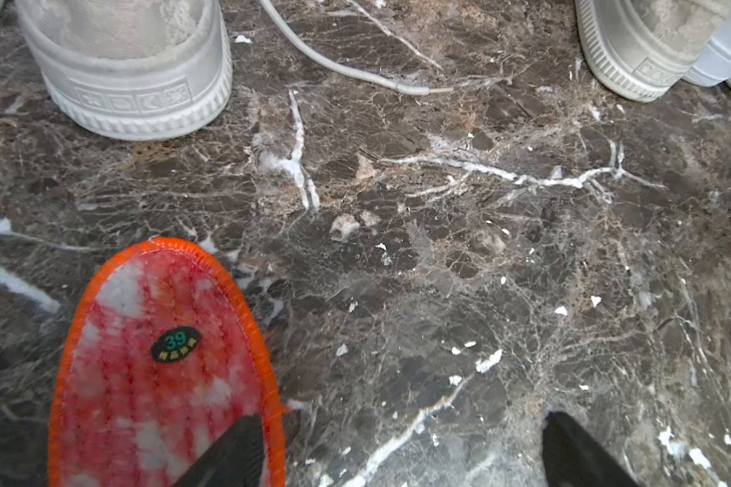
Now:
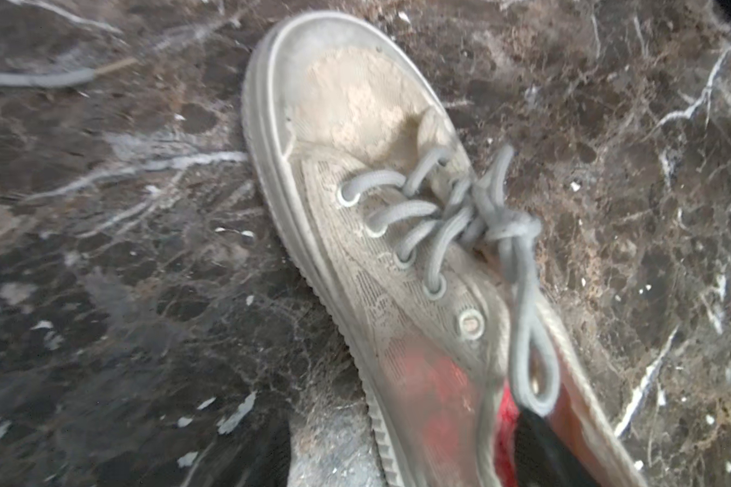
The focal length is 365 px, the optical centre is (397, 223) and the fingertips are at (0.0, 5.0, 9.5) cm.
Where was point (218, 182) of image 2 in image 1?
[490, 188]
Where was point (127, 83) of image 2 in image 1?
[442, 103]
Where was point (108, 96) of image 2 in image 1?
[431, 108]
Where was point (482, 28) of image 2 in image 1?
[678, 132]
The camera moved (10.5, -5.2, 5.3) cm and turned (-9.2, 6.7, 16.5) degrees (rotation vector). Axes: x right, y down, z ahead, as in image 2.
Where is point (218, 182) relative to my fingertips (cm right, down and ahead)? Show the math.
In image 1: (490, 188)
Lens distortion: small
Corrected for the turn = (490, 188) rotated by (9.2, -6.7, -16.5) degrees = (426, 110)
Shift in x = 426 - 218 = 208 px
Pixels from centre = 426 - 397 = 29 px
Depth = (focal length × move right - pixels from centre × move ahead) / shift = (365 × 10.5 - 29 × 5.3) / 208 = (3832.5 - 153.7) / 208 = 3678.8 / 208 = 17.7 cm
Right of the camera = (x - centre x) × depth / focal length = (218 - 397) × 17.7 / 365 = -8.7 cm
Down from the camera = (y - centre y) × depth / focal length = (182 - 223) × 17.7 / 365 = -2.0 cm
Offset = (right, down, depth) - fingertips = (-8.7, -2.0, 17.7) - (0.0, 5.0, 9.5) = (-8.7, -7.0, 8.2) cm
Would the fingertips close on that exact spot? no
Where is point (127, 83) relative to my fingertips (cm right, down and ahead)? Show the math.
In image 1: (442, 103)
Lens distortion: small
Corrected for the turn = (442, 103) rotated by (9.2, -6.7, -16.5) degrees = (354, 33)
Shift in x = 354 - 127 = 227 px
Pixels from centre = 354 - 397 = -43 px
Depth = (focal length × move right - pixels from centre × move ahead) / shift = (365 × 10.5 - (-43) × 5.3) / 227 = (3832.5 - (-227.9)) / 227 = 4060.4 / 227 = 17.9 cm
Right of the camera ≈ -13.3 cm
Down from the camera ≈ -6.5 cm
Offset = (right, down, depth) - fingertips = (-13.3, -6.5, 17.9) - (0.0, 5.0, 9.5) = (-13.3, -11.5, 8.4) cm
Would the fingertips close on that exact spot? no
